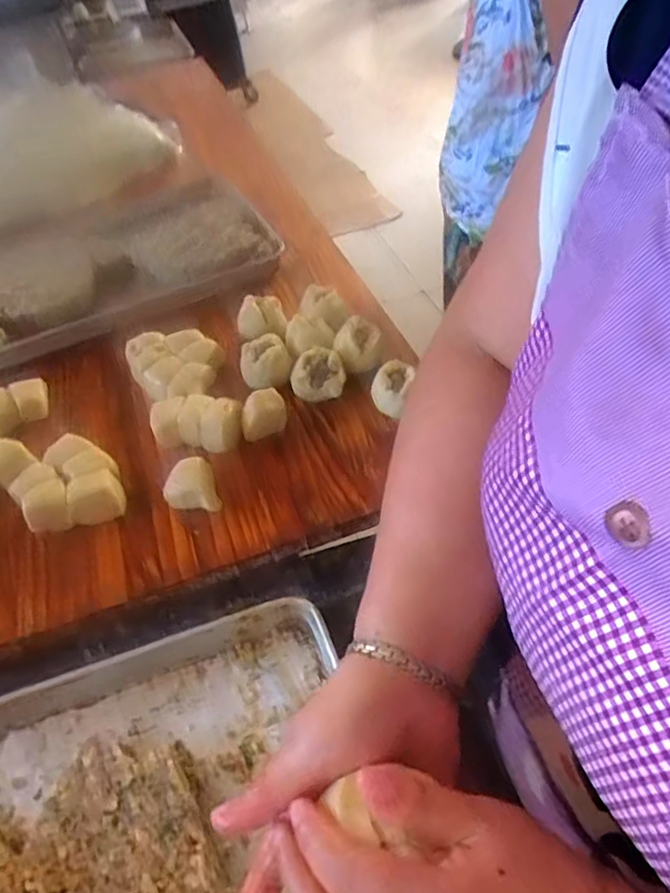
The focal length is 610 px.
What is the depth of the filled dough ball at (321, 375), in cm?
84.6
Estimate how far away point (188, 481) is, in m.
0.730
